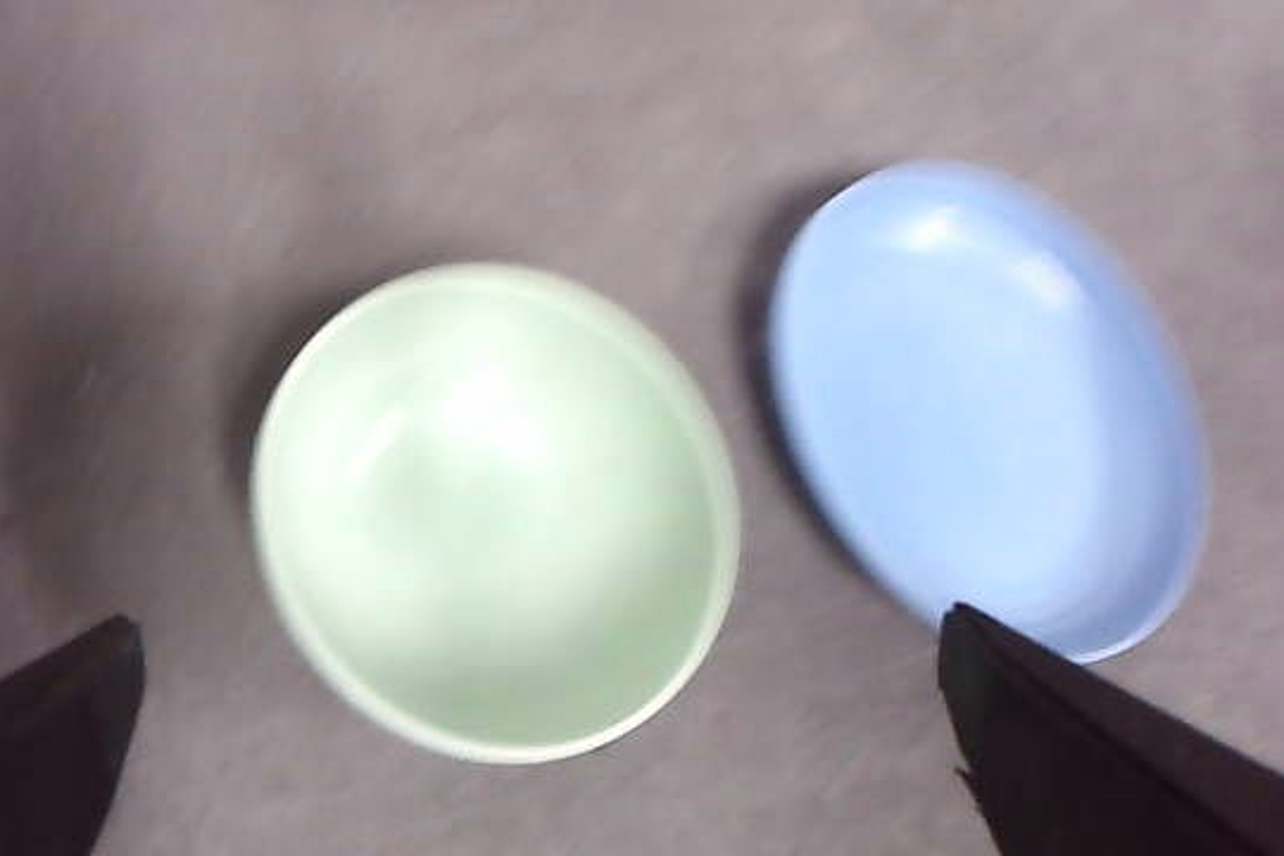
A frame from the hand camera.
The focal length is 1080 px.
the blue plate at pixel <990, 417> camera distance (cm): 43.6
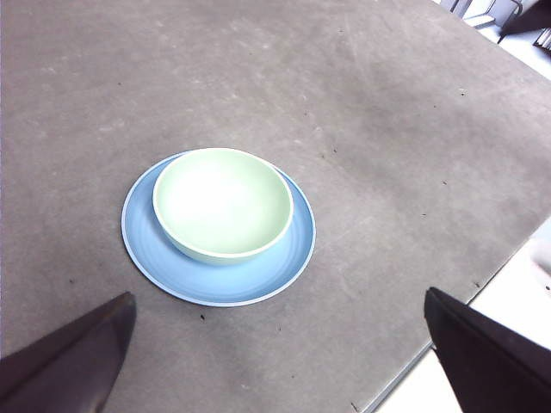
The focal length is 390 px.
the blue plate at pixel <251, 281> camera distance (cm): 39.8
